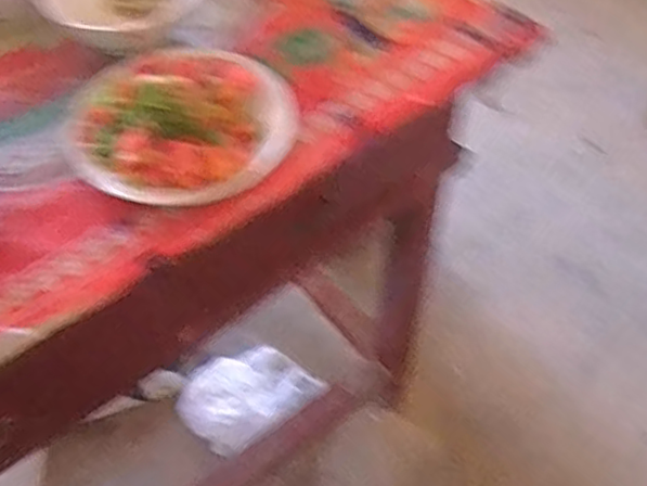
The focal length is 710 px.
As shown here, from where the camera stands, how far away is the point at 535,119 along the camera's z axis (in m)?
1.80

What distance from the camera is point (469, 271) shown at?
5.338 feet

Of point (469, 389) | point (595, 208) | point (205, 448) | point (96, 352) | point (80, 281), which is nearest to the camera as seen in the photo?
point (80, 281)

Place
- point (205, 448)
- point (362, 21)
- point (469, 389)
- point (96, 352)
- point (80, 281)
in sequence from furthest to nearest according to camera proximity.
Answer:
1. point (469, 389)
2. point (205, 448)
3. point (362, 21)
4. point (96, 352)
5. point (80, 281)

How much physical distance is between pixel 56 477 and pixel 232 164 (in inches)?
39.25

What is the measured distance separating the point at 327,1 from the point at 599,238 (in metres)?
1.14

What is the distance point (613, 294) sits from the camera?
164.2 centimetres

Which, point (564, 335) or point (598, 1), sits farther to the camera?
point (598, 1)

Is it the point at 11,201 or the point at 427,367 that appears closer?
the point at 11,201

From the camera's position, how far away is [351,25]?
77.6cm

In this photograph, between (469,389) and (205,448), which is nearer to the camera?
(205,448)

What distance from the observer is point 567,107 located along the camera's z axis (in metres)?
1.83

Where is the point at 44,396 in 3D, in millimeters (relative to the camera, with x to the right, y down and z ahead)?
(-259, 142, 640)

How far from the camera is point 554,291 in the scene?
1640 mm

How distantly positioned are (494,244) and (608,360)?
34.1 centimetres

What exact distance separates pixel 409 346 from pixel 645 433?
1.816 feet

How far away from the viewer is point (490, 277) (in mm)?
1635

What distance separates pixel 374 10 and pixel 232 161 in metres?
0.28

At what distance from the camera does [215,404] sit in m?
1.38

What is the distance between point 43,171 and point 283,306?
3.117ft

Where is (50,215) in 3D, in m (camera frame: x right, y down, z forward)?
(-0.246, -0.025, 0.623)

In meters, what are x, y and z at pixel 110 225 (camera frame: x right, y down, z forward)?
(-0.189, -0.016, 0.618)

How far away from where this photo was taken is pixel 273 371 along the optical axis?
1.46 metres
